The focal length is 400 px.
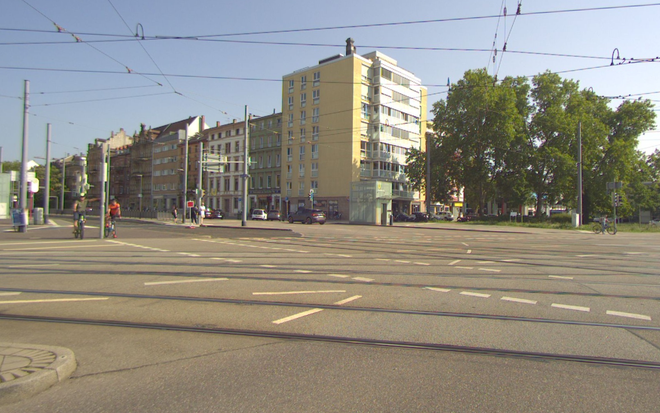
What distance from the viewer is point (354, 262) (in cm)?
1054

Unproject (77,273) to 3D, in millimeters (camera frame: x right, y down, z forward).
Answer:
(-5128, 1298, 8479)

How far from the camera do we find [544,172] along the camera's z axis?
59.5m

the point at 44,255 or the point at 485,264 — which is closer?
the point at 485,264

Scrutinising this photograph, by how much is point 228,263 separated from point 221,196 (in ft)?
234

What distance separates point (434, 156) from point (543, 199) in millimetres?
21381

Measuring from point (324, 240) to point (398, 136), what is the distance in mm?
48281

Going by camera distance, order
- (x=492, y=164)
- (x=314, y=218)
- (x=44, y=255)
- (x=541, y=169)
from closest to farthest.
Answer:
(x=44, y=255)
(x=314, y=218)
(x=541, y=169)
(x=492, y=164)

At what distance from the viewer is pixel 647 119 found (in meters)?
55.8

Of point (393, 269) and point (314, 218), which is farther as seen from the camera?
point (314, 218)

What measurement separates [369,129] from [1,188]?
142 ft

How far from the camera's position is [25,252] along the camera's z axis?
12.0 m

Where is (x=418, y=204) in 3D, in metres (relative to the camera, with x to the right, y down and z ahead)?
(15.69, -0.37, 70.33)

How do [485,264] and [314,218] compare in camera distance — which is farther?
[314,218]

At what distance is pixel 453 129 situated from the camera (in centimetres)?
5438

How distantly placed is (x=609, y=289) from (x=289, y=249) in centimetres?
911

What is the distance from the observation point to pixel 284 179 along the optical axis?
6645cm

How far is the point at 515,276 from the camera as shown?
337 inches

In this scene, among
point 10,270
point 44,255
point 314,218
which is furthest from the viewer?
point 314,218

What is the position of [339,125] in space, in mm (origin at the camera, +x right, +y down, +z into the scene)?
(1374, -11300, 58102)

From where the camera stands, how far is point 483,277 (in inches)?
333

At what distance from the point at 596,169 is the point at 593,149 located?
3803mm

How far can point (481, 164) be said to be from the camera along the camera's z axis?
6124cm
